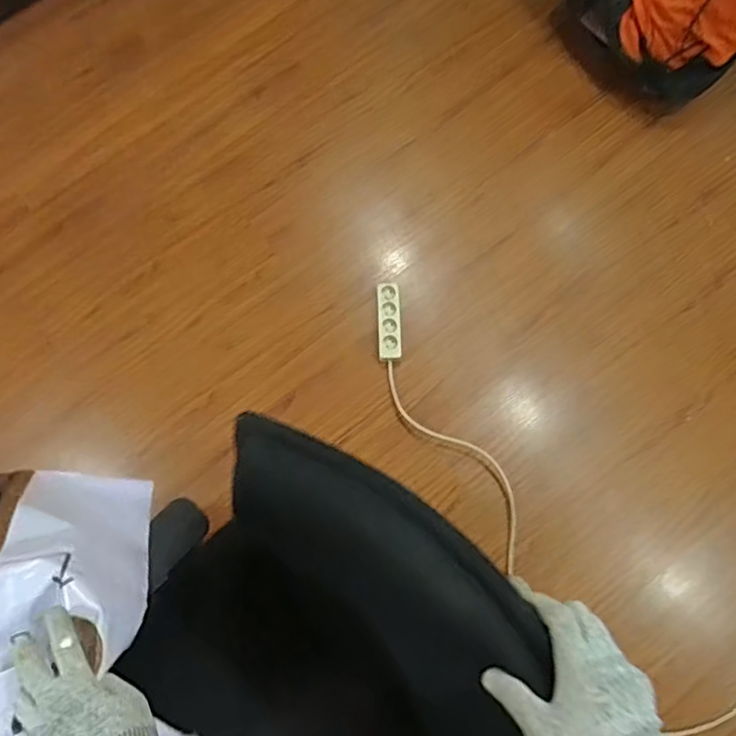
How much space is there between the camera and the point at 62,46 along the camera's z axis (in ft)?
5.92

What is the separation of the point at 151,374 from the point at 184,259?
0.35m

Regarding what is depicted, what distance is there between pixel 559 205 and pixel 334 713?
170.6 cm

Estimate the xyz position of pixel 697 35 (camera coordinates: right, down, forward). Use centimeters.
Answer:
(84.0, -84.8, 151.5)

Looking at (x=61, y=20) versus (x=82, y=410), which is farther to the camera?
(x=61, y=20)

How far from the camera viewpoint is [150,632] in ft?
2.97

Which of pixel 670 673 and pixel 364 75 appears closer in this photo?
pixel 670 673

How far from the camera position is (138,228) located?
173.2cm

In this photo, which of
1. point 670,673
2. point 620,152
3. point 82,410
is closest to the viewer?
point 82,410

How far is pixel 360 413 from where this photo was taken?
155.1cm

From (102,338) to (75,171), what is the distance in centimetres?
53.1

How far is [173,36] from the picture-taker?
1.86m

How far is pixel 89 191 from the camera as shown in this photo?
1754mm

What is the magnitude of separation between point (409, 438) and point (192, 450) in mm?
567

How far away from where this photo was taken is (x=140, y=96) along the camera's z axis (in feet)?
5.84

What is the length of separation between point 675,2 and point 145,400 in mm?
1647

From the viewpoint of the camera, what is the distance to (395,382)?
1.59 m

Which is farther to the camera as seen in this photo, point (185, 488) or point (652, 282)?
point (652, 282)

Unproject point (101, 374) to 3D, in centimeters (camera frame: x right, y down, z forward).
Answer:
(-71.3, 1.8, 158.5)

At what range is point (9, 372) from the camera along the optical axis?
1618mm

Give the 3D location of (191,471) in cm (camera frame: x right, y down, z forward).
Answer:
(-46.0, 26.9, 154.5)

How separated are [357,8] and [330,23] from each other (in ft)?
0.87

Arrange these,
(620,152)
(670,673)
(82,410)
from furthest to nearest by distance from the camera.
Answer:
(620,152), (670,673), (82,410)
